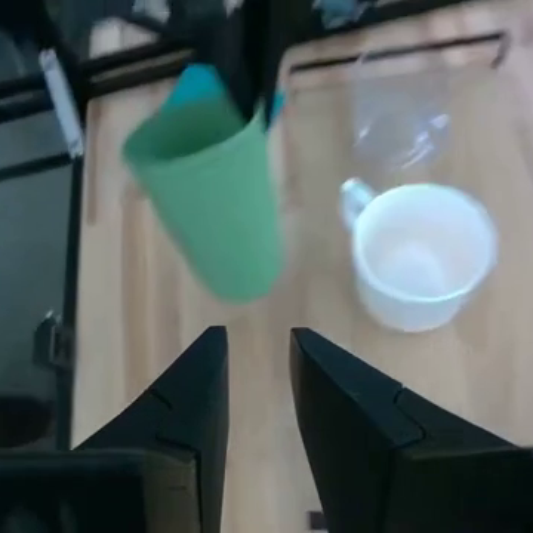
1. Suppose someone stood far beyond both objects, looking straight back toward the camera. Which would be farther from them, the handle or the green cup?
[A] the green cup
[B] the handle
[A]
2. A list of the two items meant to run from left to right was accidentally written right to left. Which item heads that mistaken list, the green cup or the handle?
[A] the green cup
[B] the handle
[B]
3. If a depth image from this camera shows near things brighter, would the handle appear darker than the green cup?
[A] yes
[B] no
[A]
4. Dragging the mouse pointer from the white mug to the green cup in this image, which way would it move, left or right?
[A] left
[B] right
[A]
5. Would panning the wrist camera slightly right bring the handle nearer the image centre?
[A] no
[B] yes
[B]
6. In a list sorted by increasing x-coordinate, would an object exactly at the image centre come after or before the white mug?
[A] before
[B] after
[A]
